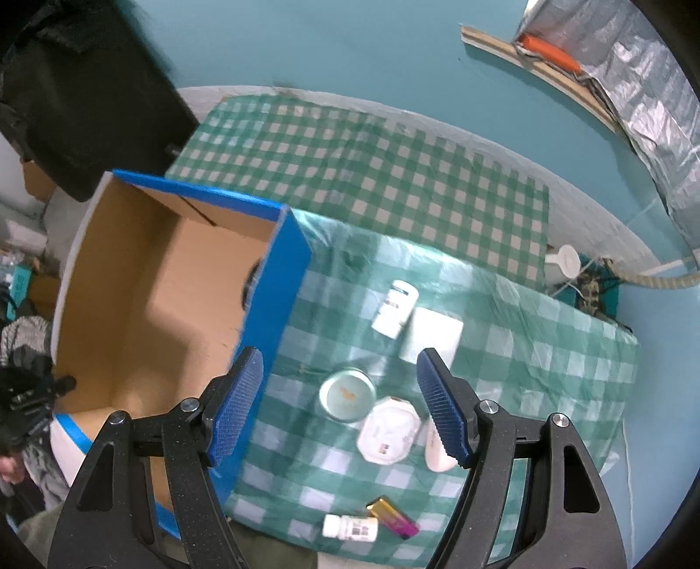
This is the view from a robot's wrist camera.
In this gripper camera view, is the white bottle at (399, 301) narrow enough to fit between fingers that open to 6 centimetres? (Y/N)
Y
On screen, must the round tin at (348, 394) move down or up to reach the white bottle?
Up
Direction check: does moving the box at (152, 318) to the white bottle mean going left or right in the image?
Right
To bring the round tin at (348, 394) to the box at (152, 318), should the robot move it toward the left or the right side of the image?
Left
